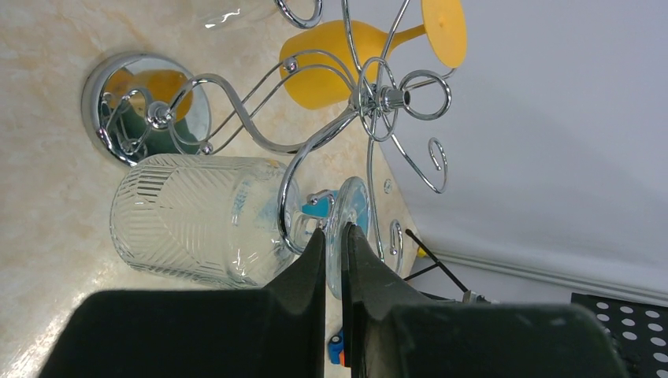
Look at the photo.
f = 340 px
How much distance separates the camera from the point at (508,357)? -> Approximately 32 mm.
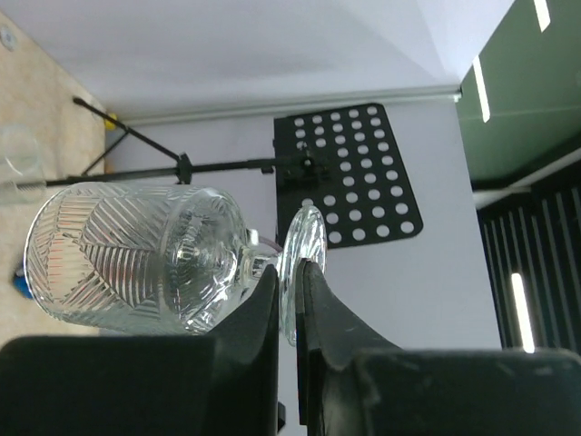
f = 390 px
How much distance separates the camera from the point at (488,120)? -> Approximately 1763 mm.
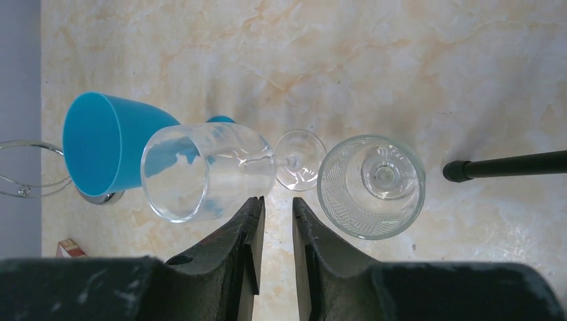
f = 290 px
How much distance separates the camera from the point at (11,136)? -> Approximately 608 mm.
